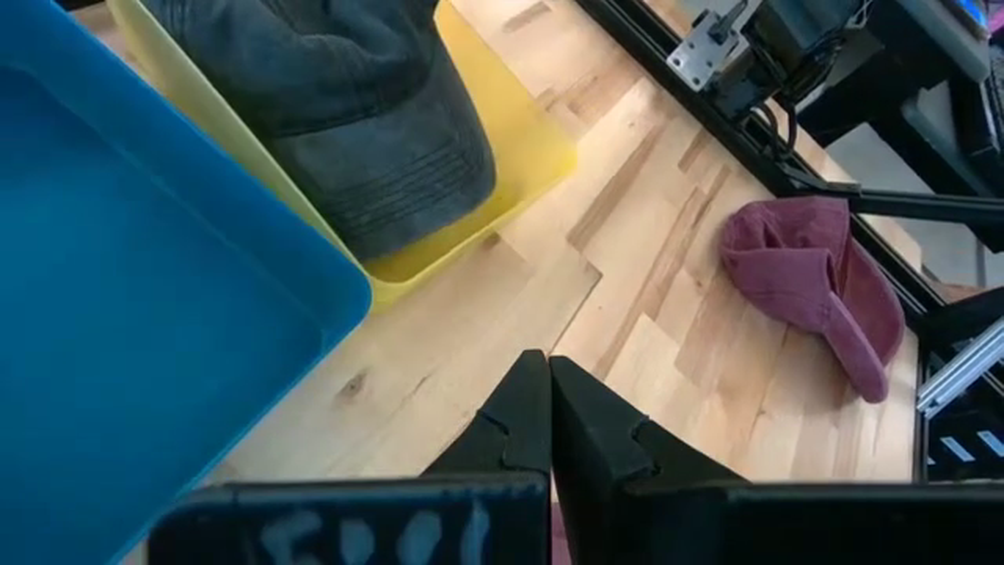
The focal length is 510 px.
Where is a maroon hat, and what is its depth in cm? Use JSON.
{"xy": [803, 272], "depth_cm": 43.5}
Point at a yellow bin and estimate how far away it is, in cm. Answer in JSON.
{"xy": [396, 269], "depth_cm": 35.0}
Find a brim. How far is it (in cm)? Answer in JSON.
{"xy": [392, 171], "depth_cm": 31.0}
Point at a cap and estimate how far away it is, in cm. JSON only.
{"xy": [333, 71], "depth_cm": 29.0}
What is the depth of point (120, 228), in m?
0.29
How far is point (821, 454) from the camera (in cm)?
47.0
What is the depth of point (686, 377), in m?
0.45
